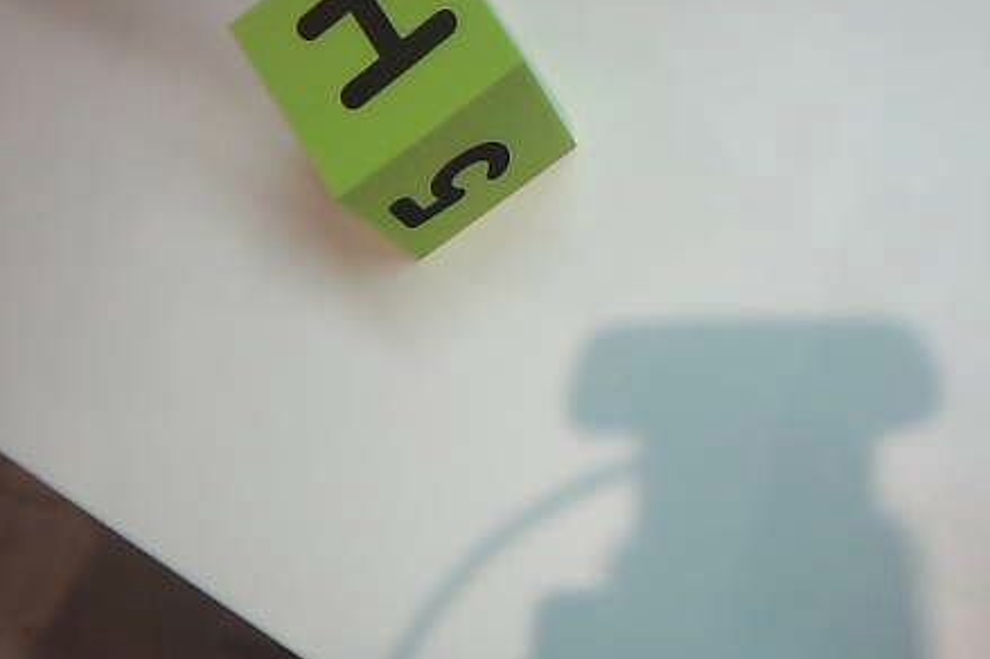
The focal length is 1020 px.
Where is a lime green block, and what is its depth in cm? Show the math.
Location: (404, 89)
Opposite edges: (305, 149), (500, 19)
Span in the image = sqrt((500 - 305)**2 + (149 - 19)**2) = 234 px
Physical span ~ 5.1 cm
Depth = focal length * physical span / span in the image = 1020 * 5.1 / 234 = 22.2 cm
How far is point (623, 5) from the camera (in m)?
0.264
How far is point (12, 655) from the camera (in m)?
1.173
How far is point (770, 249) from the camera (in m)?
0.252
